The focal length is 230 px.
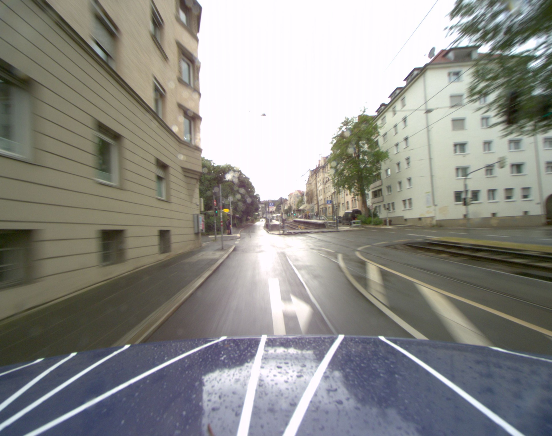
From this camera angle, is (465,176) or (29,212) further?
(465,176)

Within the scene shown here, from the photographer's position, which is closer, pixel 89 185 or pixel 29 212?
pixel 29 212

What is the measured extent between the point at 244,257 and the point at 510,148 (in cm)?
3382

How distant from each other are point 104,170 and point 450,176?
3169 centimetres

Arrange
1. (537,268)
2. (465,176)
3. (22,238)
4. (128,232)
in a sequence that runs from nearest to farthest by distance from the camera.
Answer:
(22,238) → (128,232) → (537,268) → (465,176)

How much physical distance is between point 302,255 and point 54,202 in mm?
8258

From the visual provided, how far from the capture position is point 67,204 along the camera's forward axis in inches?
178

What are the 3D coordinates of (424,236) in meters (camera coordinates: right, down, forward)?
(9.96, 1.25, 15.95)

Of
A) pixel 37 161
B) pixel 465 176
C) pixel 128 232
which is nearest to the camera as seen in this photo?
pixel 37 161

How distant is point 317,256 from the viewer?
32.0 feet

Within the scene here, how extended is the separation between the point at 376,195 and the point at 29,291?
4893 cm

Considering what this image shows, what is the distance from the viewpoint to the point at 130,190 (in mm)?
6700

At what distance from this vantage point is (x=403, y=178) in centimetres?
3278

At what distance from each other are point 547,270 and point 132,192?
12.1m

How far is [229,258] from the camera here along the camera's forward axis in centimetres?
990

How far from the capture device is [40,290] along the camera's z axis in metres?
3.85

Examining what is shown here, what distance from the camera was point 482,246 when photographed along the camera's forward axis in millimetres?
10145

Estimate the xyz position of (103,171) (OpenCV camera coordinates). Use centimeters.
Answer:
(-511, -135, 648)

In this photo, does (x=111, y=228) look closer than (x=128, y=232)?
Yes

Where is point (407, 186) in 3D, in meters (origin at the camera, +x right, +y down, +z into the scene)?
(17.68, -4.25, 31.97)

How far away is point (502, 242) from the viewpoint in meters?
11.9

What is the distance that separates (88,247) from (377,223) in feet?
114

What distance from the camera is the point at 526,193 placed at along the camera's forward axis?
2685 cm
